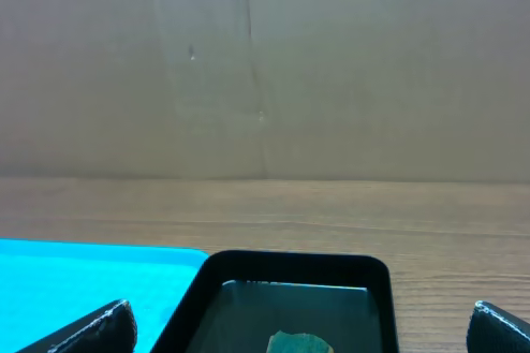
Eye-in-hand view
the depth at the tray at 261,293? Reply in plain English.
369 millimeters from the camera.
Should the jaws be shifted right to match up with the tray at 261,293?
No
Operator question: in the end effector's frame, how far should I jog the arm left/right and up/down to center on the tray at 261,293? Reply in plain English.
You'd move 42 millimeters left and 180 millimeters down.
